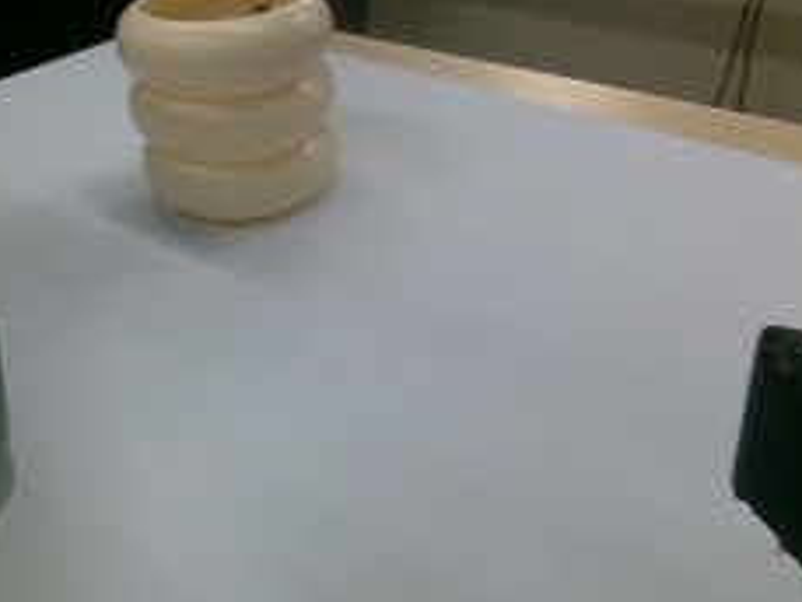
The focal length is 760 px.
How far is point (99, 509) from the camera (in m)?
0.242
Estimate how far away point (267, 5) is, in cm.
37.6
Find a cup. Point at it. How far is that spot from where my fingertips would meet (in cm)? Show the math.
Where the fingertips would meet: at (364, 344), depth ≈ 11.2 cm
Cup: at (225, 64), depth ≈ 32.7 cm
Ahead = object depth - fingertip depth = 32.7 - 11.2 = 21.5 cm
Right of the fingertips ≈ -4.2 cm
Down from the fingertips ≈ -10.7 cm
Total distance = √(ahead² + right² + down²) = √(21.5² + (-4.2)² + (-10.7)²) = 24.4 cm
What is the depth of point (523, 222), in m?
0.362
